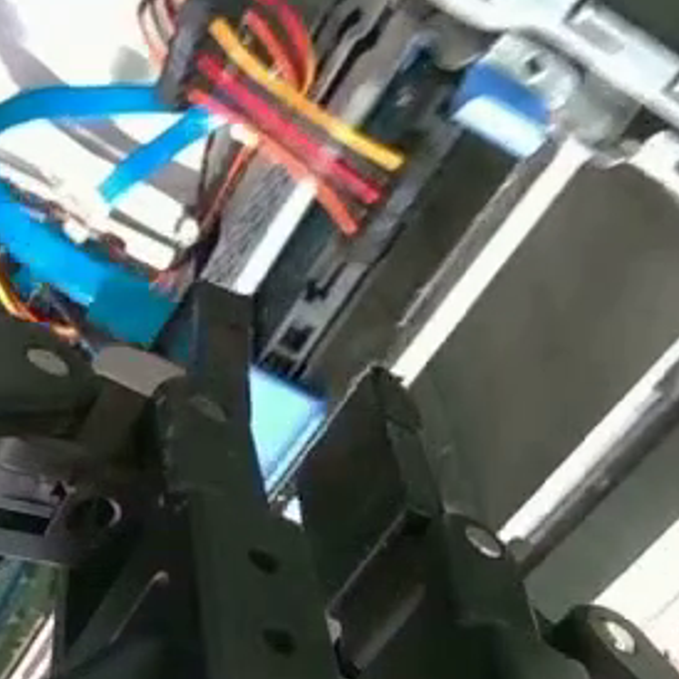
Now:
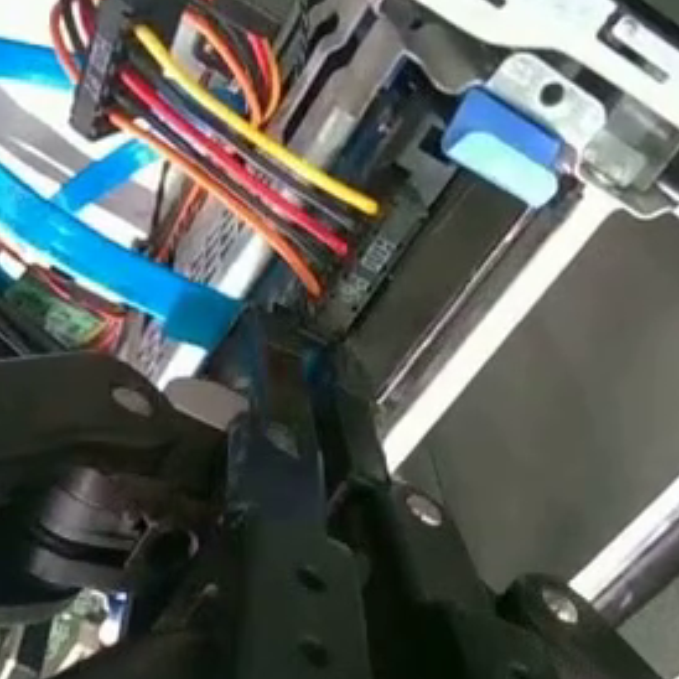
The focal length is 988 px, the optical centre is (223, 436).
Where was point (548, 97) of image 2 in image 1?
[531, 69]
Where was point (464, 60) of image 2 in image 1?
[465, 42]
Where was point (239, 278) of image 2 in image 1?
[283, 227]
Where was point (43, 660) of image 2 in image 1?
hidden
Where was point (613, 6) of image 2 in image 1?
out of view
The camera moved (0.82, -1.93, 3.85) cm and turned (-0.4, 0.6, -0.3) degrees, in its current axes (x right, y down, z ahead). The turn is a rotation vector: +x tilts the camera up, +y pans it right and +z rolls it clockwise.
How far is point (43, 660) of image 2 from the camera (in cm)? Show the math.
In image 1: hidden, so can't triangulate
Depth ≈ 31.9 cm
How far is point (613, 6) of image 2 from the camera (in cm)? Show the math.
In image 1: out of view, so can't triangulate
Depth ≈ 11.8 cm
